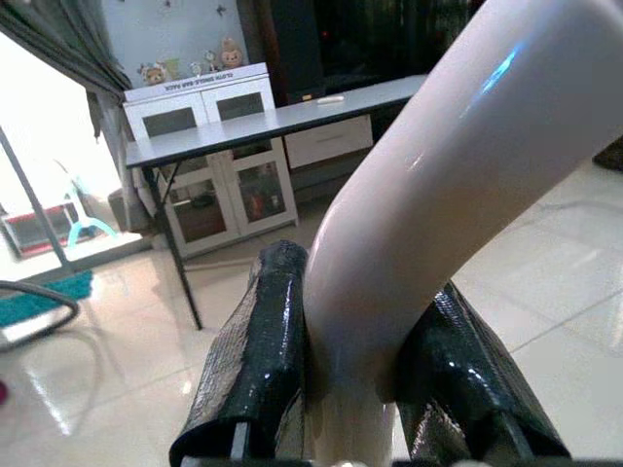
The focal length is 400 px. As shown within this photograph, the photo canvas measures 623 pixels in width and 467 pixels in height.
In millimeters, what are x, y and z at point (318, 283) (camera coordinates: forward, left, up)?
(65, -1, -9)

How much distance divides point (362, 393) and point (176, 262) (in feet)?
4.289

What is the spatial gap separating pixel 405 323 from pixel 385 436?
34 millimetres

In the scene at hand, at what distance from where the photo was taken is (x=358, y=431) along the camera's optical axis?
3.03 inches

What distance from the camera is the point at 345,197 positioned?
65 millimetres

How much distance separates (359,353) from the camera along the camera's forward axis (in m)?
0.066

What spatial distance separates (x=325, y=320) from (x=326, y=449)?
0.099 feet

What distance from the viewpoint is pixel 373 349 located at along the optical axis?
0.065 metres

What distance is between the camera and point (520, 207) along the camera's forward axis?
0.084 metres

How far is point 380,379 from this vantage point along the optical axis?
7.0 centimetres

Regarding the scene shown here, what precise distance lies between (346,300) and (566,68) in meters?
0.060

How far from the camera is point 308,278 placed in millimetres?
69

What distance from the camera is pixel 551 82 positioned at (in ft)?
0.243

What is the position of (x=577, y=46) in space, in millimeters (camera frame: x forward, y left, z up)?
(71, -48, 33)

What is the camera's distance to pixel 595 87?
7.3 cm

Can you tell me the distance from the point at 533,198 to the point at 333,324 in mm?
55

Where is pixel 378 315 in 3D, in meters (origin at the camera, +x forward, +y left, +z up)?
(0.062, -0.011, -0.014)
